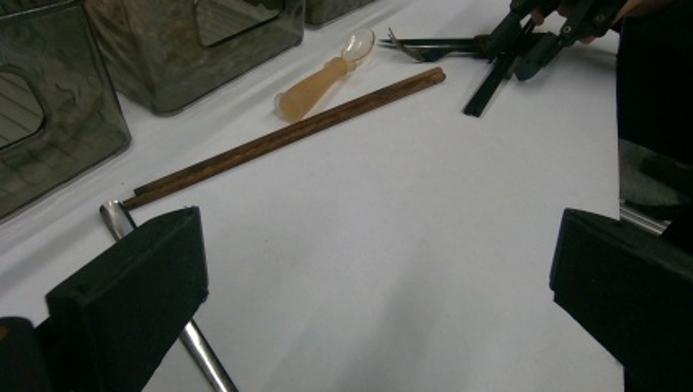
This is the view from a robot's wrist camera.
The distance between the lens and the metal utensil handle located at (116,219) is 16.3 centimeters.
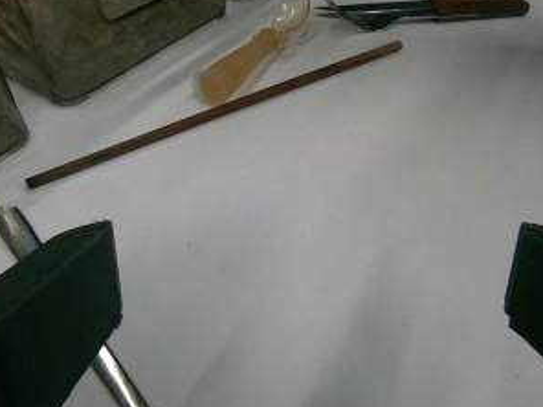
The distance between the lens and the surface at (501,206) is 19.2 centimeters.
